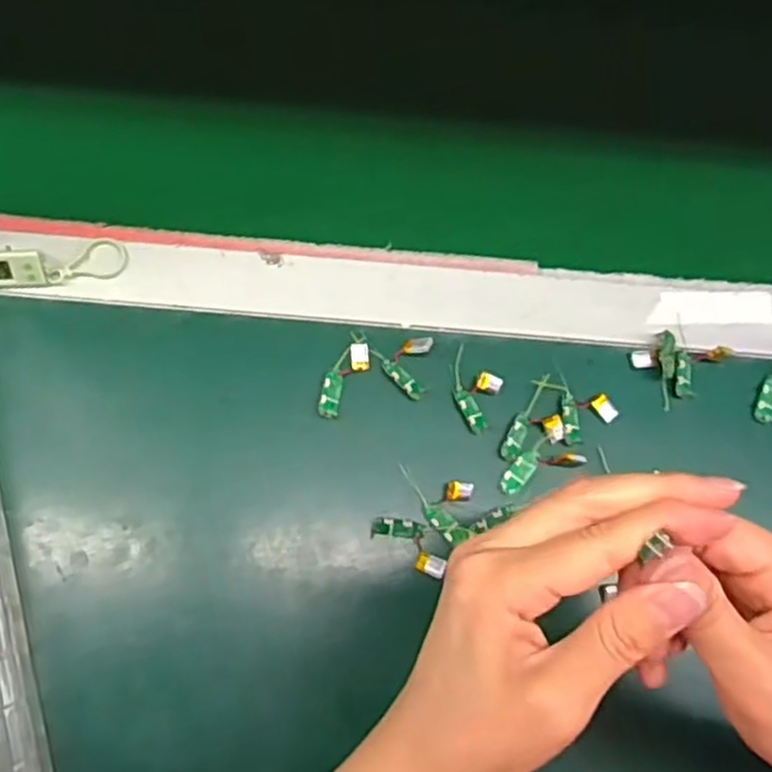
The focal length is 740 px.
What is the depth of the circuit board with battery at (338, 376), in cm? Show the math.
Endpoints: (367, 341), (318, 415)
Real size ~ 5.0 cm
Size in the image = sqrt((367 - 318)**2 + (415 - 341)**2) = 89 px
Distance = focal length * real size / size in the image = 740 * 5.0 / 89 = 41.6 cm
